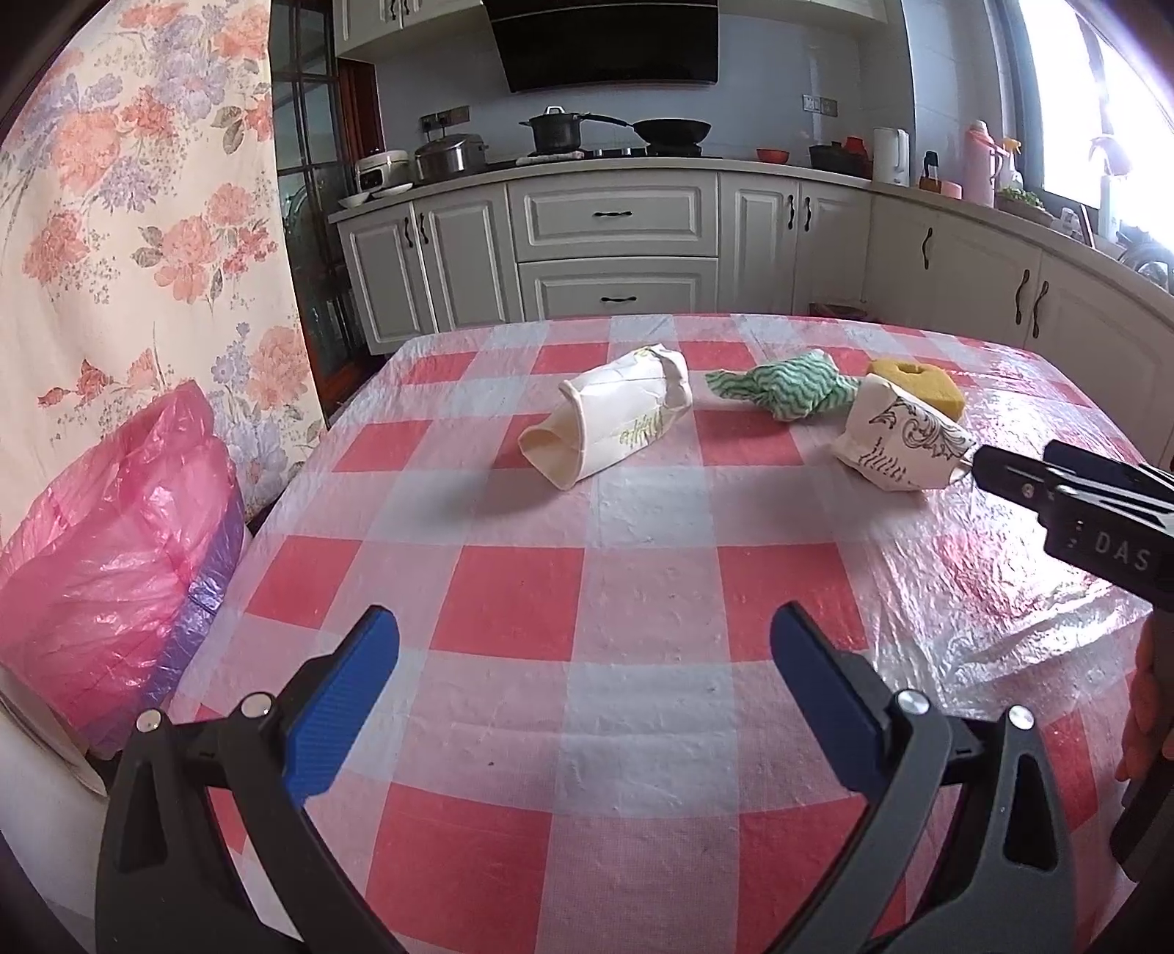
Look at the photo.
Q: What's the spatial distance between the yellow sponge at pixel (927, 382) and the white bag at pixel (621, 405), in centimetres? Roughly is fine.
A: 21 centimetres
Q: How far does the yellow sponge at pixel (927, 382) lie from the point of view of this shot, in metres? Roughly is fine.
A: 0.23 metres
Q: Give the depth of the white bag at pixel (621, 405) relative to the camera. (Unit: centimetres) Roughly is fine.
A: 22 centimetres
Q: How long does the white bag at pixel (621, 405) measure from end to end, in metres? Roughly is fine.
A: 0.10 metres
